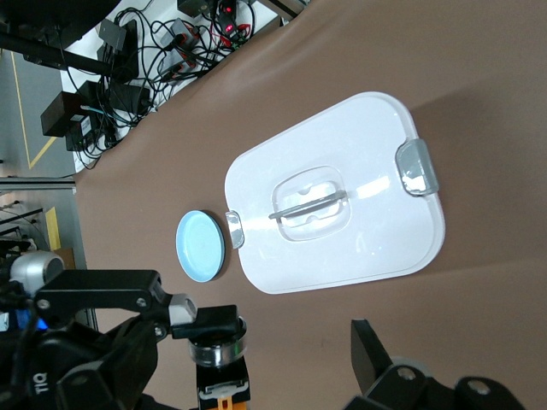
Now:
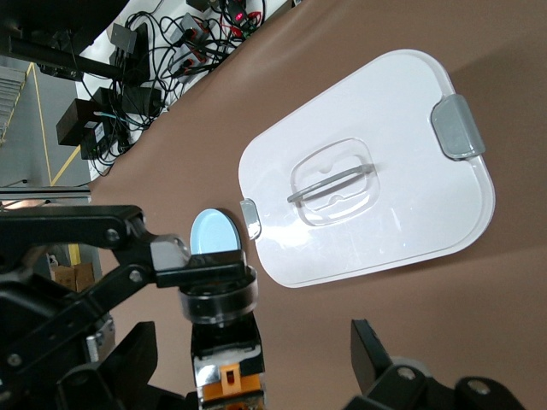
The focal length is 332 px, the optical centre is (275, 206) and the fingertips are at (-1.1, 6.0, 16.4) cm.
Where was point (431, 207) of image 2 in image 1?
[392, 234]
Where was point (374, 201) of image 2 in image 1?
[345, 224]
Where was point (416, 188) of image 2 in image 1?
[381, 216]
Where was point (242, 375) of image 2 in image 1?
[233, 402]
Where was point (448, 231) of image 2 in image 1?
[405, 256]
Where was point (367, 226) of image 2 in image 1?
[338, 246]
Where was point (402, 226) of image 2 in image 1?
[367, 248]
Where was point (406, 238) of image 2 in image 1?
[370, 259]
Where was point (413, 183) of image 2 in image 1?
[378, 211]
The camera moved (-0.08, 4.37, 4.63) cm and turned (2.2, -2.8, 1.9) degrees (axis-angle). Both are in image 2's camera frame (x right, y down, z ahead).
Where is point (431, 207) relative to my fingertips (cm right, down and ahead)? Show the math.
Match in image 1: (392, 234)
Lens distortion: small
Without the rotation = (392, 234) rotated by (-2.2, 2.8, -1.9) degrees = (412, 243)
Shift in y = 243 - 207 = 36 px
Pixels from centre = 243 - 206 = 37 px
Depth = (focal length · move down - pixels from centre · move ahead) / shift = (332 · 4.37 - 37 · 4.63) / 36 = (1450.84 - 171.31) / 36 = 1279.53 / 36 = 35.5 cm
Right of the camera = (x - centre x) · depth / focal length = (431 - 275) · 35.5 / 332 = 16.7 cm
Down from the camera = (y - centre y) · depth / focal length = (207 - 206) · 35.5 / 332 = 0.1 cm
From the fingertips = (right, down, depth) - fingertips = (16.7, 0.1, 35.5) - (-1.1, 6.0, 16.4) = (17.8, -5.9, 19.1) cm
Would the fingertips close on that exact spot? no
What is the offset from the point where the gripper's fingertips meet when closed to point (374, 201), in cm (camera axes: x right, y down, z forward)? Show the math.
Match in image 1: (345, 224)
Lens distortion: small
Without the rotation = (345, 224) rotated by (-2.2, 2.8, -1.9) degrees = (363, 234)
Shift in y = 234 - 201 = 33 px
Pixels from centre = 234 - 206 = 28 px
Depth = (focal length · move down - pixels from centre · move ahead) / shift = (332 · 4.37 - 28 · 4.63) / 33 = (1450.84 - 129.64) / 33 = 1321.2 / 33 = 40.0 cm
Right of the camera = (x - centre x) · depth / focal length = (374 - 275) · 40.0 / 332 = 11.9 cm
Down from the camera = (y - centre y) · depth / focal length = (201 - 206) · 40.0 / 332 = -0.6 cm
From the fingertips = (right, down, depth) - fingertips = (11.9, -0.6, 40.0) - (-1.1, 6.0, 16.4) = (13.0, -6.6, 23.6) cm
Would the fingertips close on that exact spot? no
